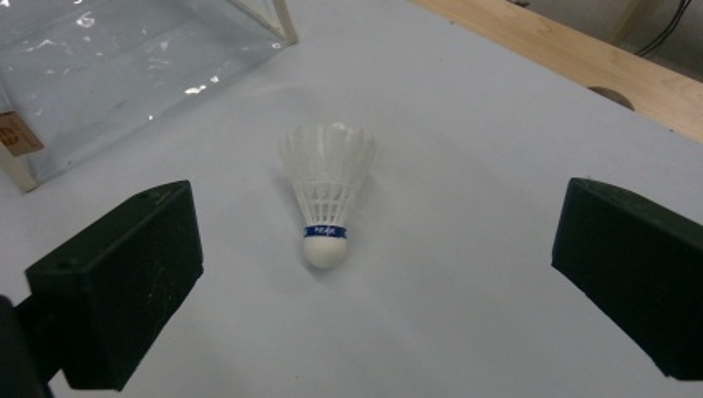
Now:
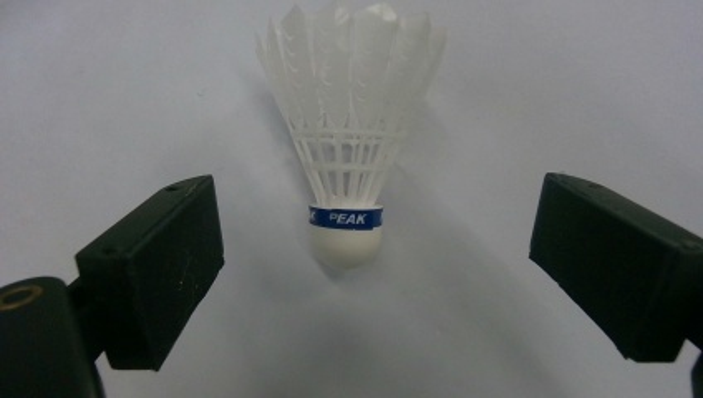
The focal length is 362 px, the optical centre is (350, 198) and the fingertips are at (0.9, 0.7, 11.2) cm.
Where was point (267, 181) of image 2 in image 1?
[279, 225]
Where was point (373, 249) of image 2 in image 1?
[341, 251]
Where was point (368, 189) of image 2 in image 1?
[337, 215]
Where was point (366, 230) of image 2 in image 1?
[336, 237]
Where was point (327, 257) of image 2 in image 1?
[312, 256]
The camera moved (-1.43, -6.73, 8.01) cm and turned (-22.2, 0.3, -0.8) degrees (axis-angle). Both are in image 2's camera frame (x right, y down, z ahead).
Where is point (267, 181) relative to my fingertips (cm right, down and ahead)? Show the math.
Match in image 1: (279, 225)
Lens distortion: small
Without the rotation = (279, 225) rotated by (22.2, -0.3, 0.8) degrees = (274, 80)
Shift in y = 80 - 181 = -101 px
Pixels from centre = 80 - 198 = -118 px
Depth = (focal length * move down - pixels from centre * move ahead) / shift = (362 * (-6.73) - (-118) * 8.01) / (-101) = (-2436.26 - (-945.18)) / (-101) = -1491.08 / (-101) = 14.8 cm
Right of the camera = (x - centre x) * depth / focal length = (267 - 350) * 14.8 / 362 = -3.4 cm
Down from the camera = (y - centre y) * depth / focal length = (181 - 198) * 14.8 / 362 = -0.7 cm
Offset = (right, down, depth) - fingertips = (-3.4, -0.7, 14.8) - (0.9, 0.7, 11.2) = (-4.3, -1.4, 3.6) cm
Is that point where the fingertips would close? no
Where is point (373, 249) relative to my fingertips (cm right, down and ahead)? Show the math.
Match in image 1: (341, 251)
Lens distortion: small
Without the rotation = (341, 251) rotated by (22.2, -0.3, 0.8) degrees = (339, 108)
Shift in y = 108 - 249 = -141 px
Pixels from centre = 108 - 198 = -90 px
Depth = (focal length * move down - pixels from centre * move ahead) / shift = (362 * (-6.73) - (-90) * 8.01) / (-141) = (-2436.26 - (-720.9)) / (-141) = -1715.36 / (-141) = 12.2 cm
Right of the camera = (x - centre x) * depth / focal length = (373 - 350) * 12.2 / 362 = 0.8 cm
Down from the camera = (y - centre y) * depth / focal length = (249 - 198) * 12.2 / 362 = 1.7 cm
Offset = (right, down, depth) - fingertips = (0.8, 1.7, 12.2) - (0.9, 0.7, 11.2) = (-0.1, 1.0, 1.0) cm
Is that point where the fingertips would close? maybe
